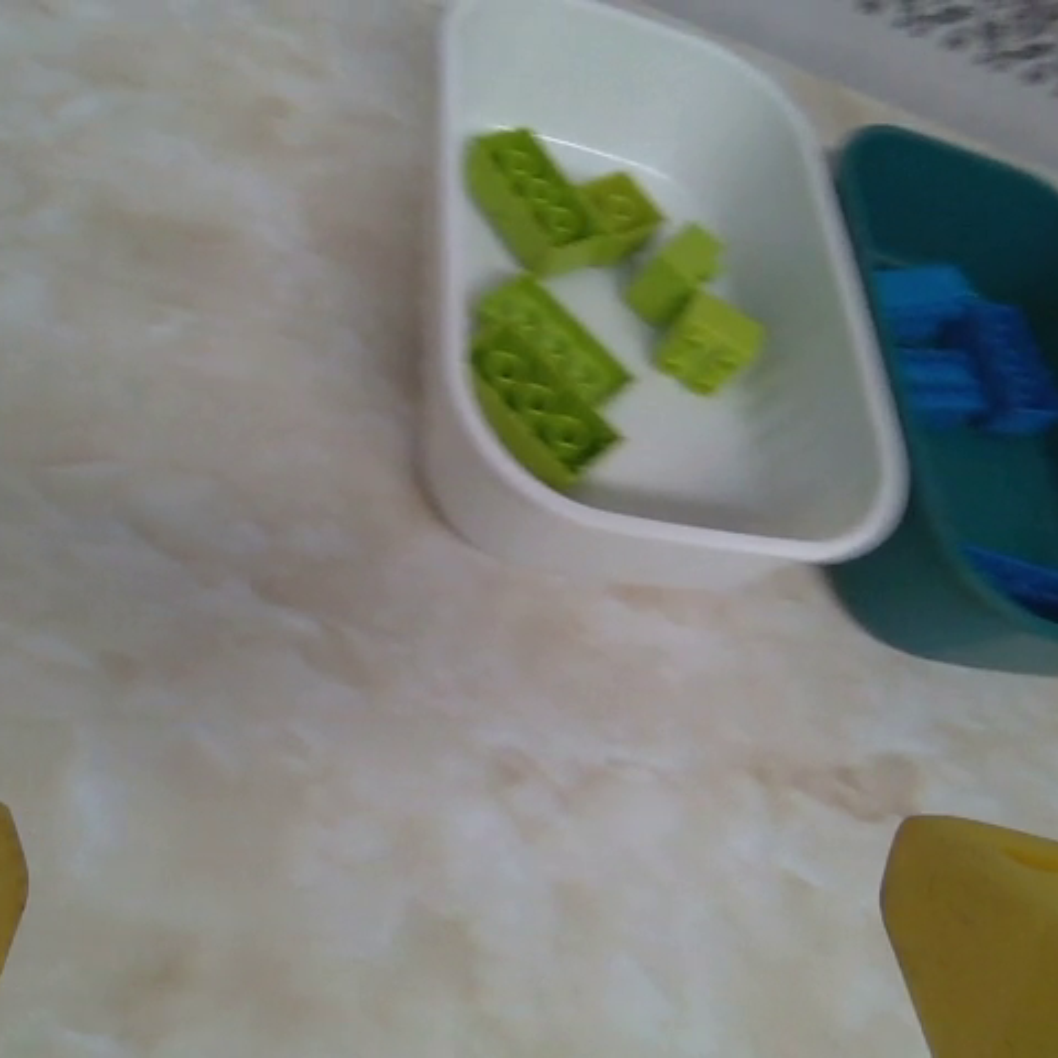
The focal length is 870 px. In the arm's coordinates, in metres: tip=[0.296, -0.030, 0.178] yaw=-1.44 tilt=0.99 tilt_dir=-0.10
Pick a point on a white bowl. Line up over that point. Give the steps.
White bowl: at (750, 479)
Spot straight below the gripper: (248, 936)
Error right in the image ≈ 0.178 m
Error up in the image ≈ 0.172 m
Image right, in the arm's axes = (cos(yaw), sin(yaw)) = (cos(-1.44), sin(-1.44)) = (0.130, -0.991)
Image up, in the arm's axes = (-sin(yaw), cos(yaw)) = (0.991, 0.130)
Move = error right × image right + error up × image up = 0.178 × (0.130, -0.991) + 0.172 × (0.991, 0.130) = (0.194, -0.154) m
Goal = tip + move = (0.296, -0.030) + (0.194, -0.154) = (0.490, -0.184) m
Distance to move = √(0.194² + (-0.154)²) = 0.248 m
Lined up before moving (within 0.02 m)? 0.248 ≥ 0.02, so no
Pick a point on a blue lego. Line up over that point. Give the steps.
Blue lego: at (920, 298)
Spot straight below the gripper: (248, 936)
Error right in the image ≈ 0.267 m
Error up in the image ≈ 0.272 m
Image right, in the arm's axes = (cos(yaw), sin(yaw)) = (cos(-1.44), sin(-1.44)) = (0.130, -0.991)
Image up, in the arm's axes = (-sin(yaw), cos(yaw)) = (0.991, 0.130)
Move = error right × image right + error up × image up = 0.267 × (0.130, -0.991) + 0.272 × (0.991, 0.130) = (0.304, -0.229) m
Goal = tip + move = (0.296, -0.030) + (0.304, -0.229) = (0.600, -0.259) m
Distance to move = √(0.304² + (-0.229)²) = 0.381 m
Lined up before moving (within 0.02 m)? 0.381 ≥ 0.02, so no
